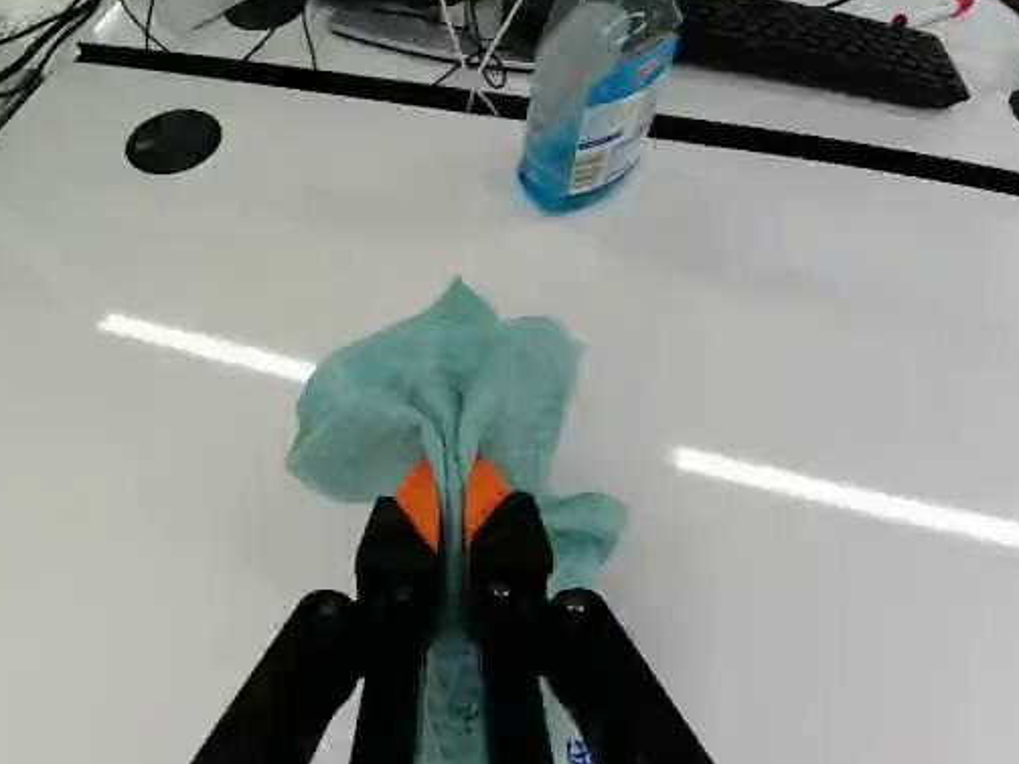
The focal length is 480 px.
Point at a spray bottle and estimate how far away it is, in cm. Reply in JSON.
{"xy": [602, 75], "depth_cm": 29.9}
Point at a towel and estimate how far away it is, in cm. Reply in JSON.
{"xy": [460, 382], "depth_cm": 18.3}
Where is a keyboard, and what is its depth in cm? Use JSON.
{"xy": [815, 45], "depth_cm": 43.2}
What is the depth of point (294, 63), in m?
0.471
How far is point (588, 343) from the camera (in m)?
0.341
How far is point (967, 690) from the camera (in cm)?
24.6
